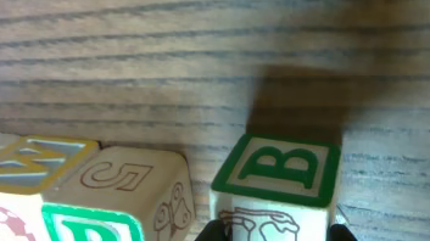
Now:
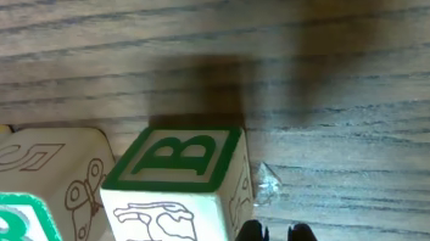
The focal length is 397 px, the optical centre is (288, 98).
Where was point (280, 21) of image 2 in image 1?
[373, 73]
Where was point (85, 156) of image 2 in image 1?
[171, 180]
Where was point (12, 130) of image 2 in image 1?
[101, 146]
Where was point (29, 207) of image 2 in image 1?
[125, 226]
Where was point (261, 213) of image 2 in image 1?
out of view
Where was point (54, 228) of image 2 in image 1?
out of view
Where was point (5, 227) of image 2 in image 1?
out of view
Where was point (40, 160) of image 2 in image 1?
[133, 180]
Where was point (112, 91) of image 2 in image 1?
[201, 121]
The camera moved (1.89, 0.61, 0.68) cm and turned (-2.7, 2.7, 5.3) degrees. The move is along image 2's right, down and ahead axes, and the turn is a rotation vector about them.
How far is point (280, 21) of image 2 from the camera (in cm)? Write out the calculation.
Same point in image 1: (373, 73)
Lens distortion: small
With the camera's turn undone = (373, 73) rotated by (2.7, -2.7, -5.3) degrees = (350, 48)
Disparity in x = 350 - 280 = 70 px
Pixels from centre = 350 - 288 = 62 px
Depth = (focal length * move right - pixels from centre * move ahead) / disparity = (397 * 1.89 - 62 * 0.68) / 70 = (750.33 - 42.16) / 70 = 708.17 / 70 = 10.1 cm
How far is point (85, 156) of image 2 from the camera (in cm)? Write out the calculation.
Same point in image 1: (171, 180)
Lens distortion: small
With the camera's turn undone = (171, 180) rotated by (2.7, -2.7, -5.3) degrees = (159, 173)
Disparity in x = 159 - 85 = 74 px
Pixels from centre = 159 - 288 = -129 px
Depth = (focal length * move right - pixels from centre * move ahead) / disparity = (397 * 1.89 - (-129) * 0.68) / 74 = (750.33 - (-87.72)) / 74 = 838.05 / 74 = 11.3 cm
